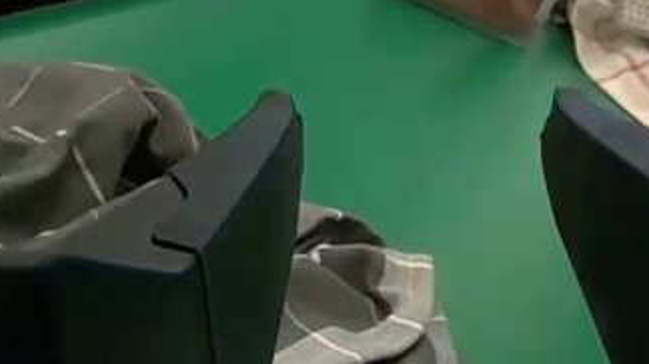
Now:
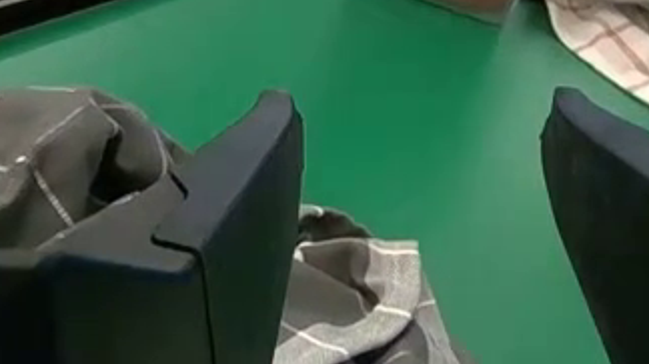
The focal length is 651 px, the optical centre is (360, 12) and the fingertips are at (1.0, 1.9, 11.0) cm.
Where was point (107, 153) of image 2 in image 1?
[142, 135]
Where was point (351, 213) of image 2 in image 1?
[367, 220]
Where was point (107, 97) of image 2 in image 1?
[145, 80]
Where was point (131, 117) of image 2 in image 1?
[166, 101]
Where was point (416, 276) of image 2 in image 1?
[429, 290]
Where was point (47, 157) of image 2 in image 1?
[86, 132]
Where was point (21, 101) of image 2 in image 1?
[62, 75]
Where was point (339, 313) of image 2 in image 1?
[352, 318]
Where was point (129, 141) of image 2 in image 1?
[163, 125]
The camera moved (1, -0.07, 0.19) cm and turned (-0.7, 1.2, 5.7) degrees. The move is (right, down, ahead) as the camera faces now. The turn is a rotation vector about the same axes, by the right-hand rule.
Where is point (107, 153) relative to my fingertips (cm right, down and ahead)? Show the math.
In image 1: (142, 135)
Lens distortion: small
Corrected for the turn = (142, 135) rotated by (0.7, -1.2, -5.7) degrees = (140, 149)
Parallax in x = 140 - 107 = 33 px
Pixels from centre = 140 - 360 = -220 px
Depth = (focal length * move right - pixels from centre * move ahead) / parallax = (651 * 1 - (-220) * 0.19) / 33 = (651 - (-41.8)) / 33 = 692.8 / 33 = 21.0 cm
Right of the camera = (x - centre x) * depth / focal length = (107 - 360) * 21.0 / 651 = -8.2 cm
Down from the camera = (y - centre y) * depth / focal length = (153 - 12) * 21.0 / 651 = 4.5 cm
From the fingertips = (right, down, depth) - fingertips = (-8.2, 4.5, 21.0) - (1.0, 1.9, 11.0) = (-9.2, 2.6, 10.0) cm
Is that point where the fingertips would close? no
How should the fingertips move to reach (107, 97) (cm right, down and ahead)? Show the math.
In image 1: (145, 80)
Lens distortion: small
Corrected for the turn = (145, 80) rotated by (0.7, -1.2, -5.7) degrees = (138, 94)
Parallax in x = 138 - 107 = 31 px
Pixels from centre = 138 - 360 = -222 px
Depth = (focal length * move right - pixels from centre * move ahead) / parallax = (651 * 1 - (-222) * 0.19) / 31 = (651 - (-42.18)) / 31 = 693.18 / 31 = 22.4 cm
Right of the camera = (x - centre x) * depth / focal length = (107 - 360) * 22.4 / 651 = -8.7 cm
Down from the camera = (y - centre y) * depth / focal length = (97 - 12) * 22.4 / 651 = 2.9 cm
From the fingertips = (right, down, depth) - fingertips = (-8.7, 2.9, 22.4) - (1.0, 1.9, 11.0) = (-9.7, 1.0, 11.4) cm
Is that point where the fingertips would close? no
